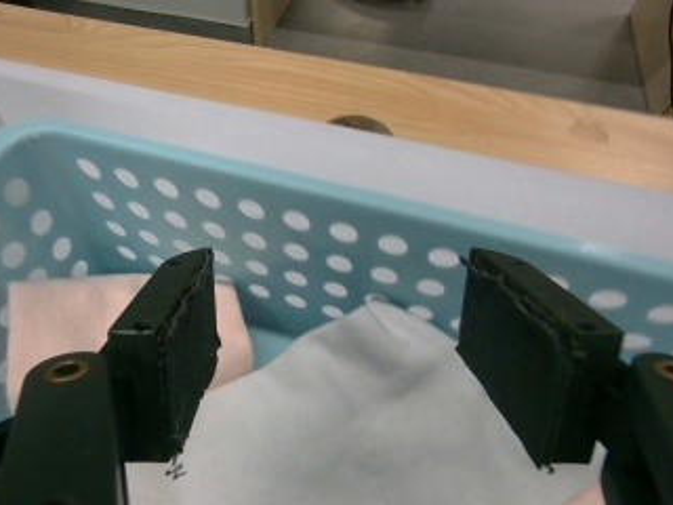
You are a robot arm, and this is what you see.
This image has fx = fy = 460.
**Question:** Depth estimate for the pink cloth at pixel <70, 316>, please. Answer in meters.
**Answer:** The pink cloth at pixel <70, 316> sits about 0.147 meters away.

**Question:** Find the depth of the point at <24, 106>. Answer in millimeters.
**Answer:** The camera is 276 millimeters from the point at <24, 106>.

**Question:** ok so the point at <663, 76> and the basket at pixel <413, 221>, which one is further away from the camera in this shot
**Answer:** the point at <663, 76>

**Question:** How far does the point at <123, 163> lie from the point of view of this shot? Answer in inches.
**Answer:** The depth is 5.6 inches.

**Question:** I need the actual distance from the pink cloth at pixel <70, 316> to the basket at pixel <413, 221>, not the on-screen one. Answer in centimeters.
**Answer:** ~11.6 centimeters

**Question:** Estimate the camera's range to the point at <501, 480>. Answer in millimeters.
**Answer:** I'd estimate 137 millimeters.

